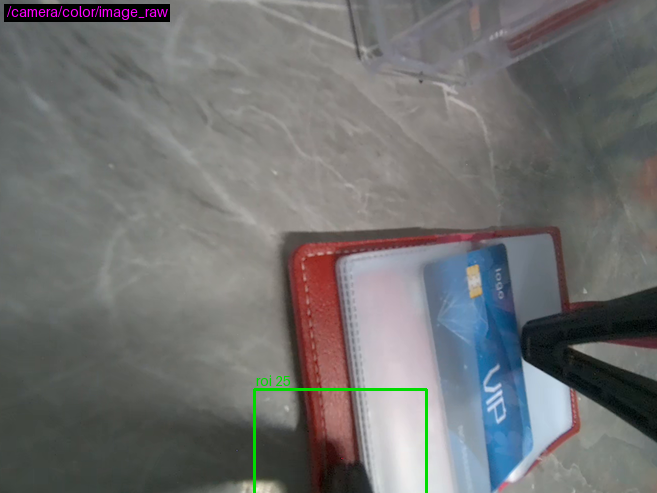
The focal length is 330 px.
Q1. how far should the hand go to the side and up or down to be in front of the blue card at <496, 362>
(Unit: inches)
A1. right: 2.3, then up: 0.2

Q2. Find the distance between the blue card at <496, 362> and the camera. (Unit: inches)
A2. 5.2

